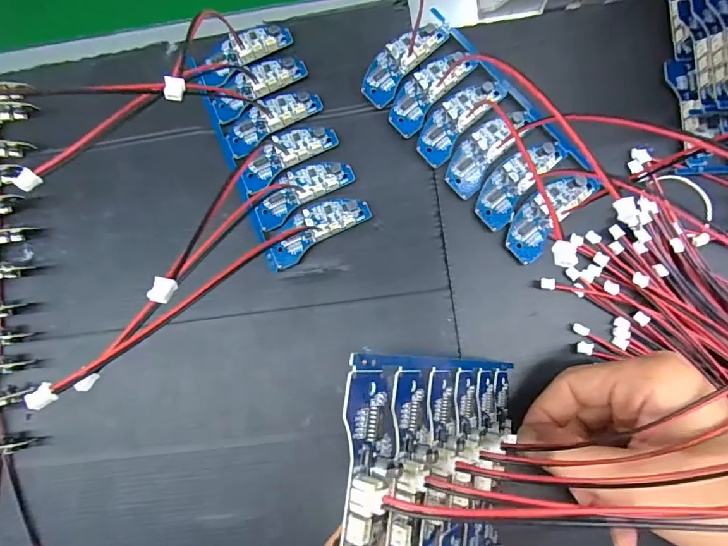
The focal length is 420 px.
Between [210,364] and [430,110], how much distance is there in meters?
0.208

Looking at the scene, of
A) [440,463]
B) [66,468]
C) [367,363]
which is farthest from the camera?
[66,468]

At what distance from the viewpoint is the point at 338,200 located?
26.0cm

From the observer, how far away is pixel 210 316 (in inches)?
10.30

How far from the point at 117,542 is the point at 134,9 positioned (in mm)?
1244

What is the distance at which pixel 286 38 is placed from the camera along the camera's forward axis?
0.280 metres

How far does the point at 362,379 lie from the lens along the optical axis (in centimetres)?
11.8

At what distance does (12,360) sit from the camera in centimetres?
26.7

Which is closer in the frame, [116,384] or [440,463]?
[440,463]

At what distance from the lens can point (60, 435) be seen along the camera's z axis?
26.8 cm

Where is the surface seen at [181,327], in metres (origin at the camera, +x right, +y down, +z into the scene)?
(-0.113, 0.034, 0.261)

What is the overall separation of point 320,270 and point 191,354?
0.315ft

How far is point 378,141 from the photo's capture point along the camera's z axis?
265 mm

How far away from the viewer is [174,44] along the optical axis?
0.295m

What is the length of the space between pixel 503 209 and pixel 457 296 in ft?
0.191

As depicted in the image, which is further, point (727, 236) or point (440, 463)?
point (727, 236)

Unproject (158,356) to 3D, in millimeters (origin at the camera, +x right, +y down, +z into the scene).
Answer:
(-127, 51, 261)

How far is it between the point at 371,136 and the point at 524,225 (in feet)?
0.353

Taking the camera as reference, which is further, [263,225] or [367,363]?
[263,225]

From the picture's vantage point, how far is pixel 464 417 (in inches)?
7.18

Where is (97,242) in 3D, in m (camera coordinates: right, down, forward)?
(-0.182, -0.020, 0.288)

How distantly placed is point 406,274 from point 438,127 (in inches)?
3.61

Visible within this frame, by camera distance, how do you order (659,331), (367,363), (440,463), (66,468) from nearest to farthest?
(367,363)
(440,463)
(659,331)
(66,468)
